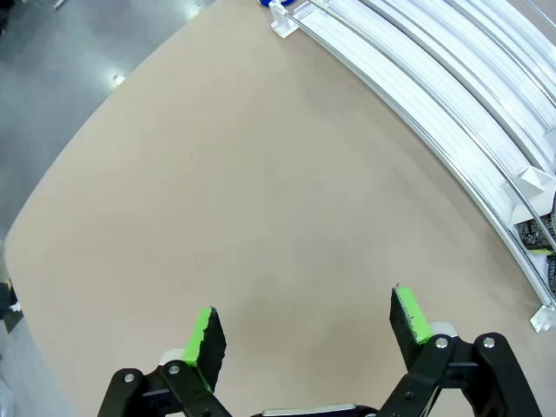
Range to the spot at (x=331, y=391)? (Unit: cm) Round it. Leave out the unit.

24

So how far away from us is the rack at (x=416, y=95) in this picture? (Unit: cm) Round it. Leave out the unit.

24

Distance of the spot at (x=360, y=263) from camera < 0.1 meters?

No.

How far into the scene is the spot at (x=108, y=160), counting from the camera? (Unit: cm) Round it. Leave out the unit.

30

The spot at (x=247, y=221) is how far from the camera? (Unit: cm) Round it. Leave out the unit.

26

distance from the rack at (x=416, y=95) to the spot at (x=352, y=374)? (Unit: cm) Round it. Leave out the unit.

24

